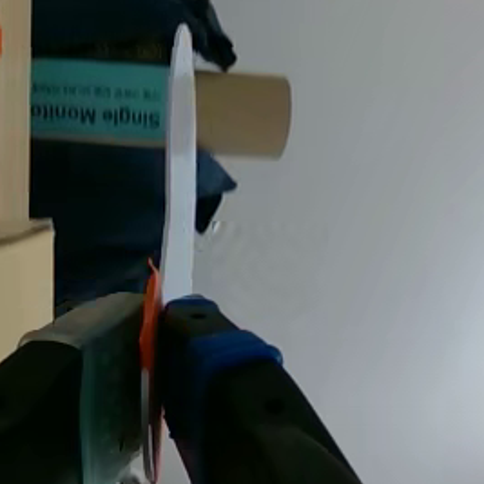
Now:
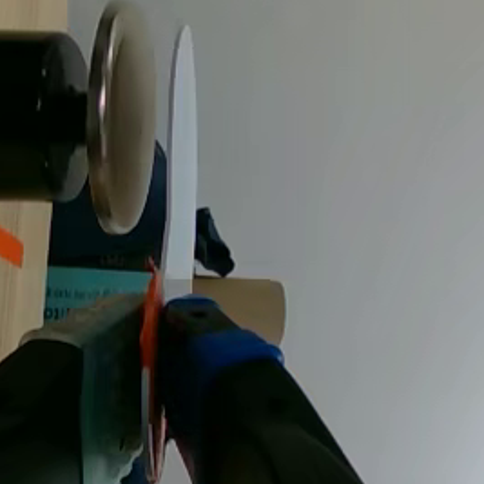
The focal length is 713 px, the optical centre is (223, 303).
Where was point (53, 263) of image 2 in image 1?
[38, 55]
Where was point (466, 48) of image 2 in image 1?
out of view
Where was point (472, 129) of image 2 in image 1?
out of view
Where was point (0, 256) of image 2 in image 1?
out of view
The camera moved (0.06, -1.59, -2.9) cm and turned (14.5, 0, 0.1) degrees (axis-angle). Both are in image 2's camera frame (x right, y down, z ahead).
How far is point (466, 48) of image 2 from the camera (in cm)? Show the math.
Same point in image 1: out of view, so can't triangulate
Estimated depth ≈ 107.1 cm
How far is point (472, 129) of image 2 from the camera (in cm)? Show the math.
Same point in image 1: out of view, so can't triangulate
Estimated depth ≈ 113.0 cm
